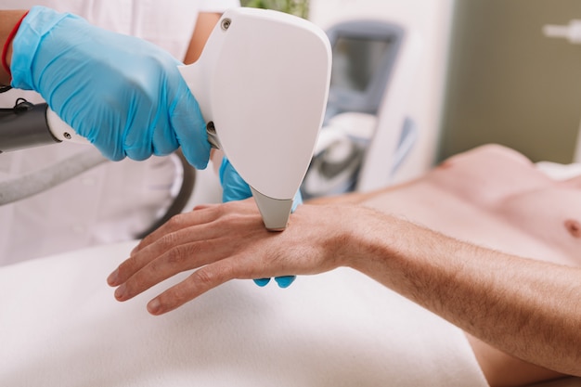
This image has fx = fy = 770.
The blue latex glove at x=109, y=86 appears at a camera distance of 56cm.
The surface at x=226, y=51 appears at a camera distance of 52cm.
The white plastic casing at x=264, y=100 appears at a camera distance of 52cm.
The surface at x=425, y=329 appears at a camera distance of 67cm.
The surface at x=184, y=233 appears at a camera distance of 66cm.
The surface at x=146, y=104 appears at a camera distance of 56cm.
